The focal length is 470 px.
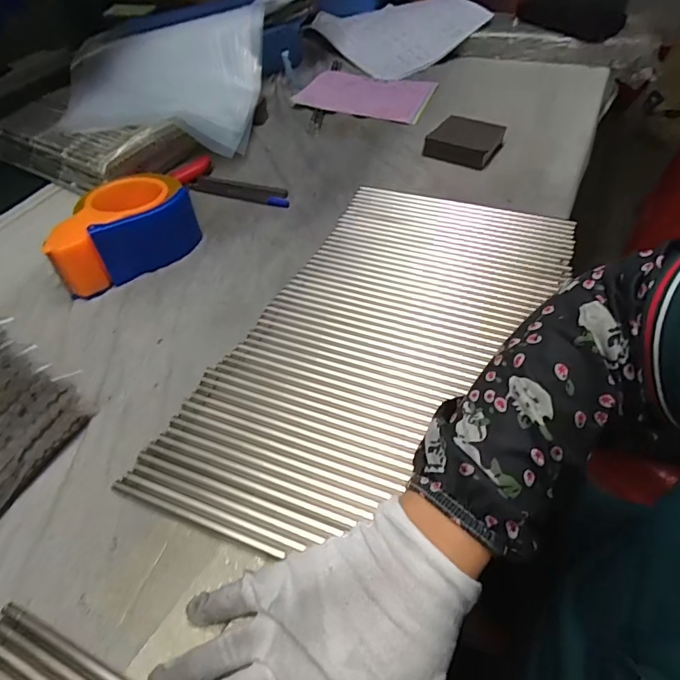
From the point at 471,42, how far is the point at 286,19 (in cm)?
28.8

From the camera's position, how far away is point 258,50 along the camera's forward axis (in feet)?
2.06

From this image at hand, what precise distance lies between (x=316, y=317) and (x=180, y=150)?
30.4 centimetres

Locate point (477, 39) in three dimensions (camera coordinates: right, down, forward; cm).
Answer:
(21.6, -47.1, 73.4)

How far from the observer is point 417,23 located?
2.481ft

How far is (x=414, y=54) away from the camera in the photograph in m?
0.73

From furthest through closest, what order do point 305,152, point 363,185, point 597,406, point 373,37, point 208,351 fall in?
point 373,37, point 305,152, point 363,185, point 208,351, point 597,406

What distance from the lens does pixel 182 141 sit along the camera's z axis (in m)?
0.55

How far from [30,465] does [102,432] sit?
1.88 inches

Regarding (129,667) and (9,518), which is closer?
(129,667)

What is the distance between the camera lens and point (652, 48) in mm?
681

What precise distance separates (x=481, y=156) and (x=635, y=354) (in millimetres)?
358

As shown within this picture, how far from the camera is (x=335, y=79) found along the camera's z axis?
707 mm

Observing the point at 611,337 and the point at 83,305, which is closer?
the point at 611,337

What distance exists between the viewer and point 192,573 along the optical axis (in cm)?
28.3

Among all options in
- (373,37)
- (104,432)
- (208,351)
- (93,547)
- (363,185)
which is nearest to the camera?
(93,547)

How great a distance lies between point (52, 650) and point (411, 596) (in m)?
0.20

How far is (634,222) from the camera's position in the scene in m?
1.25

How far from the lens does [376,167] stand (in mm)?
549

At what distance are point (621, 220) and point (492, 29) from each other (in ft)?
2.44

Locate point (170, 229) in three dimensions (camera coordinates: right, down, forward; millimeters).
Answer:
(-165, -107, 455)

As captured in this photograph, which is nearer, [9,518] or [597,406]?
[597,406]

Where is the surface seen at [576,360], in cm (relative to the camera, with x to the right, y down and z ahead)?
(12.6, 1.1, 25.0)
